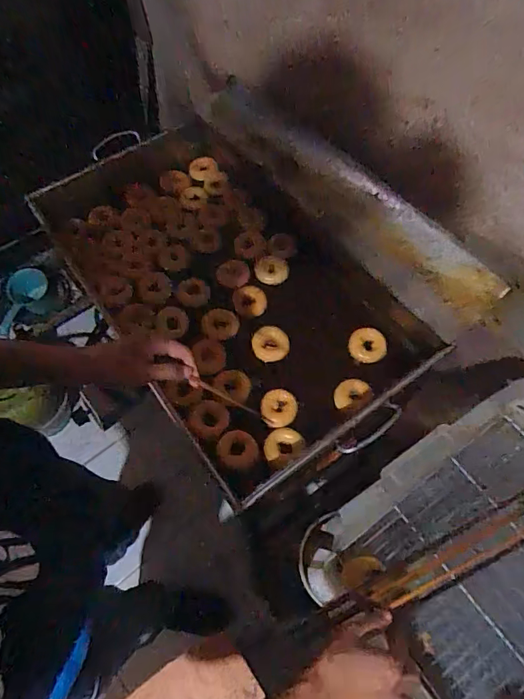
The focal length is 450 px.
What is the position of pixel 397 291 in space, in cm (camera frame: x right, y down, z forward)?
(26.7, -11.4, 88.0)

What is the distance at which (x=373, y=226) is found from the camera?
89.7 cm

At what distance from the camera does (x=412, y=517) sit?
748 millimetres

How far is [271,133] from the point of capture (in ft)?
3.131

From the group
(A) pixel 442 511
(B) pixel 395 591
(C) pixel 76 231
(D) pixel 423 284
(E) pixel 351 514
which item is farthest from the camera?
(C) pixel 76 231

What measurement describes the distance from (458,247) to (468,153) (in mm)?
158

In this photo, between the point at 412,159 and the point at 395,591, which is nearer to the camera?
the point at 395,591

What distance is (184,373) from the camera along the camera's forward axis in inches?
21.93

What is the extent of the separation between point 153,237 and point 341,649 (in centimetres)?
86.0

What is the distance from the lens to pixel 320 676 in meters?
0.493

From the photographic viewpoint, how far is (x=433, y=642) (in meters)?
0.678

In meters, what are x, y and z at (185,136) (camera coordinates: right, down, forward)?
(-0.178, -0.497, 1.039)

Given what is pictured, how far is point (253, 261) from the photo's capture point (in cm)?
100.0

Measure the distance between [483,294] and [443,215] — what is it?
0.161 meters

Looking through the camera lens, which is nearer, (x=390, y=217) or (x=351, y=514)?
(x=351, y=514)

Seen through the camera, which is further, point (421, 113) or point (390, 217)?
point (390, 217)

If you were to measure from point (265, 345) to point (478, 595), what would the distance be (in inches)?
21.74

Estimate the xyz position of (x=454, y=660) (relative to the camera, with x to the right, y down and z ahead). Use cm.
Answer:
(28.6, 46.3, 66.3)

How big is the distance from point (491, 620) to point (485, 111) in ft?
2.524

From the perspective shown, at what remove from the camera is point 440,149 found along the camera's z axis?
2.502 ft

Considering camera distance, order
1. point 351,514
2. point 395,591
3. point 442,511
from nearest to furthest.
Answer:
point 395,591 → point 351,514 → point 442,511

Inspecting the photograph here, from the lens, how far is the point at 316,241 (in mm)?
980

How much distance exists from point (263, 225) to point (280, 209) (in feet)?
0.205
